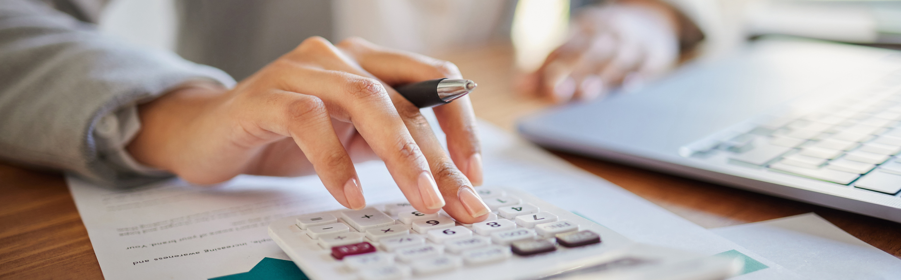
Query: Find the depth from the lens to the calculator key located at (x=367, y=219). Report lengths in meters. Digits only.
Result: 0.247
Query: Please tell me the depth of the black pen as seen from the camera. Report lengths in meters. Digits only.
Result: 0.277
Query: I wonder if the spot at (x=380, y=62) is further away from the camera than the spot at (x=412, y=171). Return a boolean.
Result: true
